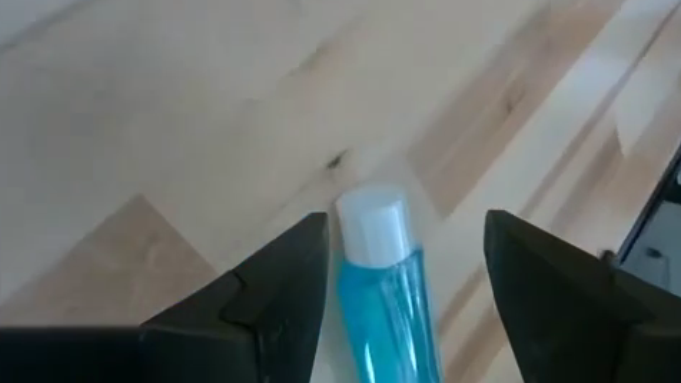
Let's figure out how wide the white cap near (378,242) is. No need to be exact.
The white cap near (378,242): about 0.02 m.
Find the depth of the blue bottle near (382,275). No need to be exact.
It's about 0.15 m away.
